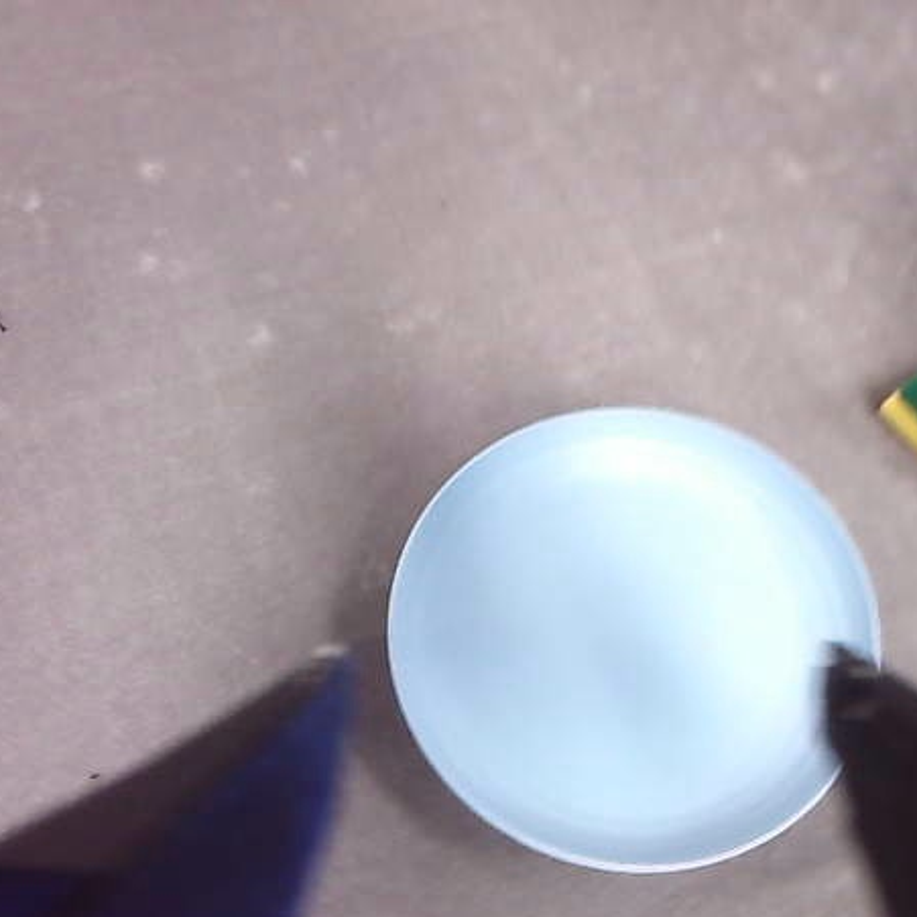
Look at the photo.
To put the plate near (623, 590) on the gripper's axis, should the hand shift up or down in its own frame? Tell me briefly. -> Move down.
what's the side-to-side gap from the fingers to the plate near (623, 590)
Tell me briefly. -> 16 mm to the right, approximately.
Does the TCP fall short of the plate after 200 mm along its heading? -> yep
